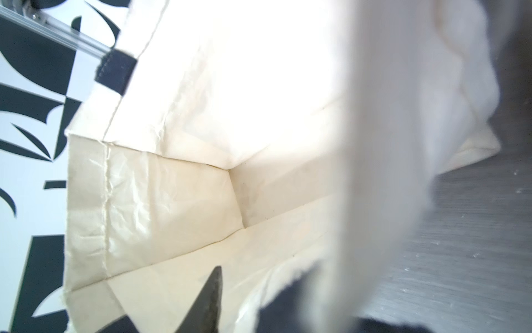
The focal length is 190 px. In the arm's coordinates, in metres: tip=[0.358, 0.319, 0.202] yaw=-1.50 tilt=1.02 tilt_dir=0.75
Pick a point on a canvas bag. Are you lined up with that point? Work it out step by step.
Canvas bag: at (204, 157)
Spot straight below the gripper: (369, 245)
Gap right in the image: about -0.196 m
Gap up in the image: about 0.118 m
Image right, in the arm's axes = (cos(yaw), sin(yaw)) = (cos(-1.50), sin(-1.50)) = (0.071, -0.997)
Image up, in the arm's axes = (-sin(yaw), cos(yaw)) = (0.997, 0.071)
Move = gap right * image right + gap up * image up = -0.196 * (0.071, -0.997) + 0.118 * (0.997, 0.071) = (0.104, 0.204) m
Target = tip + move = (0.358, 0.319) + (0.104, 0.204) = (0.462, 0.523) m
Distance to move = sqrt(0.104^2 + 0.204^2) = 0.229 m
Lined up (within 0.02 m)? 0.229 >= 0.02, so no
